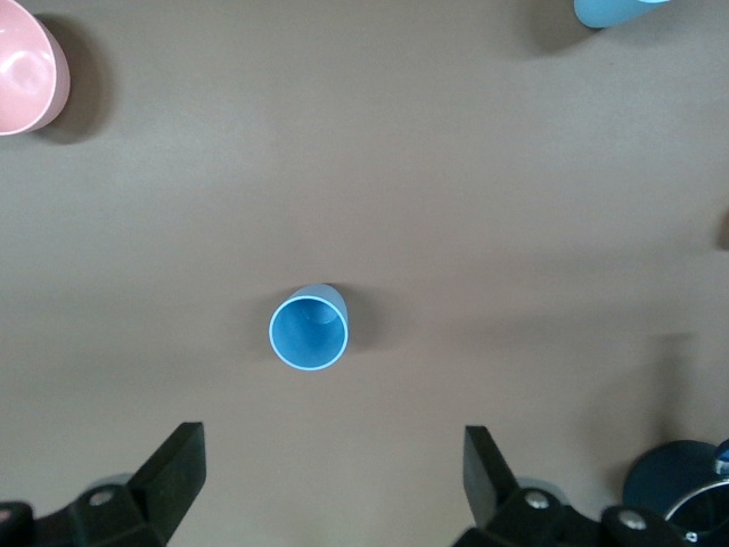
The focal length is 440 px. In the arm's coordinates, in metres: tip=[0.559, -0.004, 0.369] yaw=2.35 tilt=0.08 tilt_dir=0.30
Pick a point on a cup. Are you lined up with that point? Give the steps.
Cup: at (310, 325)
Where the gripper would land: (366, 267)
Gap right in the picture ≈ -0.067 m
Gap up in the picture ≈ -0.065 m
Picture right, in the arm's axes = (cos(yaw), sin(yaw)) = (cos(2.35), sin(2.35)) = (-0.703, 0.711)
Picture up, in the arm's axes = (-sin(yaw), cos(yaw)) = (-0.711, -0.703)
Move = gap right * picture right + gap up * picture up = -0.067 * (-0.703, 0.711) + (-0.065) * (-0.711, -0.703) = (0.093, -0.002) m
Goal = tip + move = (0.559, -0.004) + (0.093, -0.002) = (0.652, -0.006) m
Length of the move = sqrt(0.093^2 + (-0.002)^2) = 0.093 m
Lined up (within 0.02 m)? 0.093 >= 0.02, so no
